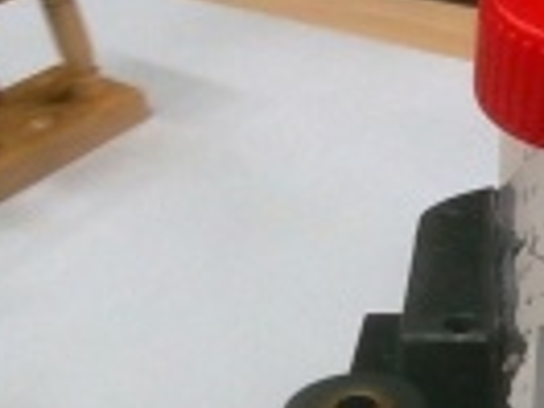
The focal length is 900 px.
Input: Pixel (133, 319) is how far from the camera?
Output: around 0.332 meters
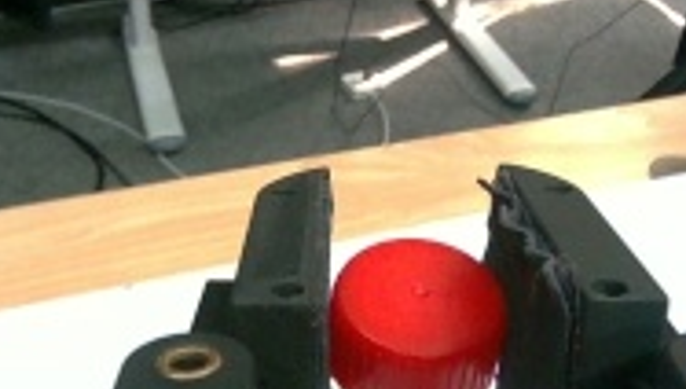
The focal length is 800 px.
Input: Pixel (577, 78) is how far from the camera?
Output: around 1.771 meters
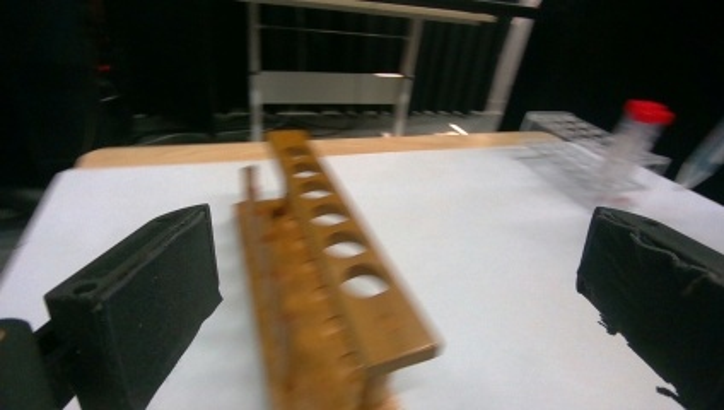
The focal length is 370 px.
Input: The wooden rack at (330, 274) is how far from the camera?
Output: around 0.188 meters
